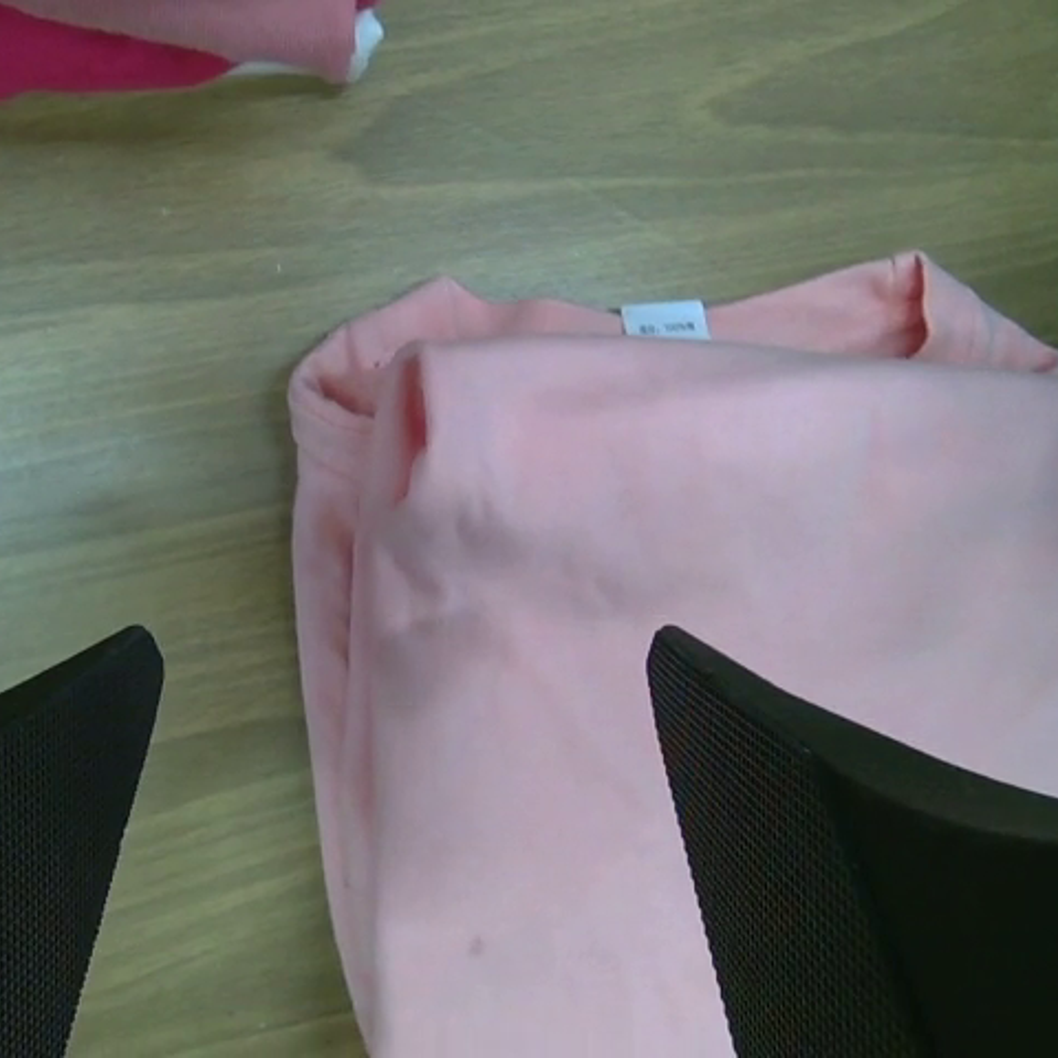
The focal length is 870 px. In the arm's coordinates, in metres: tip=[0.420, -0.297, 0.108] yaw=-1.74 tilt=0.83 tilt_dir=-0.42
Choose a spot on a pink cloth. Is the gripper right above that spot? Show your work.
Pink cloth: pixel (867, 490)
Where the gripper would land: (331, 586)
Offset right in the picture ≈ 0.133 m
Offset up in the picture ≈ 0.024 m
Picture right, in the arm's axes = (cos(yaw), sin(yaw)) = (cos(-1.74), sin(-1.74)) = (-0.168, -0.986)
Picture up, in the arm's axes = (-sin(yaw), cos(yaw)) = (0.986, -0.168)
Move = offset right · picture right + offset up · picture up = 0.133 · (-0.168, -0.986) + 0.024 · (0.986, -0.168) = (0.001, -0.135) m
Goal = tip + move = (0.420, -0.297) + (0.001, -0.135) = (0.421, -0.432) m
Length of the move = √(0.001² + (-0.135)²) = 0.135 m
Lined up (within 0.02 m)? 0.135 ≥ 0.02, so no
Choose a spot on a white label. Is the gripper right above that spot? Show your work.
White label: pixel (666, 318)
Where the gripper would land: (331, 586)
Offset right in the picture ≈ 0.094 m
Offset up in the picture ≈ 0.072 m
Picture right, in the arm's axes = (cos(yaw), sin(yaw)) = (cos(-1.74), sin(-1.74)) = (-0.168, -0.986)
Picture up, in the arm's axes = (-sin(yaw), cos(yaw)) = (0.986, -0.168)
Move = offset right · picture right + offset up · picture up = 0.094 · (-0.168, -0.986) + 0.072 · (0.986, -0.168) = (0.055, -0.105) m
Goal = tip + move = (0.420, -0.297) + (0.055, -0.105) = (0.475, -0.402) m
Length of the move = √(0.055² + (-0.105)²) = 0.119 m
Lined up (within 0.02 m)? 0.119 ≥ 0.02, so no
